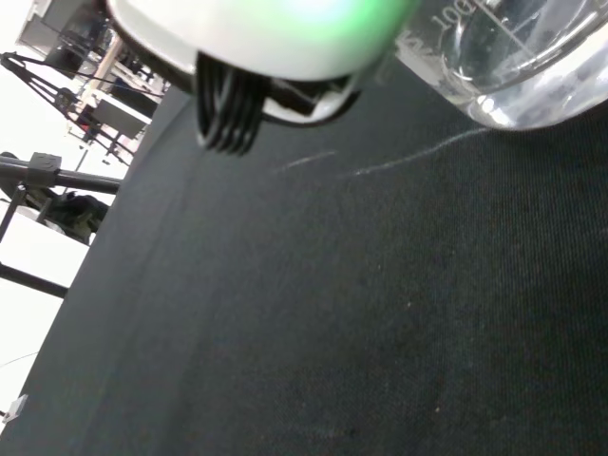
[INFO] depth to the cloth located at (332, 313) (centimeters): 16.4
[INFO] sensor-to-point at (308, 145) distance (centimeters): 24.4
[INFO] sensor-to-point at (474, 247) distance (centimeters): 13.0
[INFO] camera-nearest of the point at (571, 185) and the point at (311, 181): point at (571, 185)
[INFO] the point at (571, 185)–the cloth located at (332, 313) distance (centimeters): 7.3
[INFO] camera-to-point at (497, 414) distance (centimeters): 10.4
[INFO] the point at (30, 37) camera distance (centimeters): 560.2
